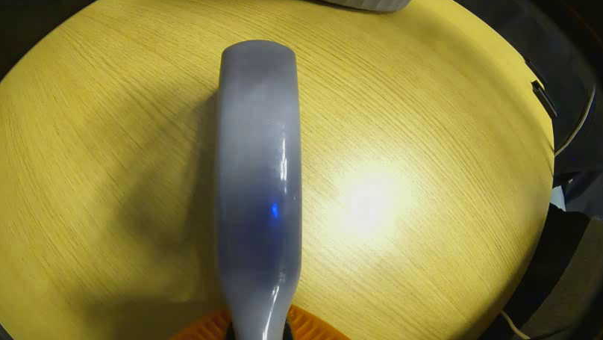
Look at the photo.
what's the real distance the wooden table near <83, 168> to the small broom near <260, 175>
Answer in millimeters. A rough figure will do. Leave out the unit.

149

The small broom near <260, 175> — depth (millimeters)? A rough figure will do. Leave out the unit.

92

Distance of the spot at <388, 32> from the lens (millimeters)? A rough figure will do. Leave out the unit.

196

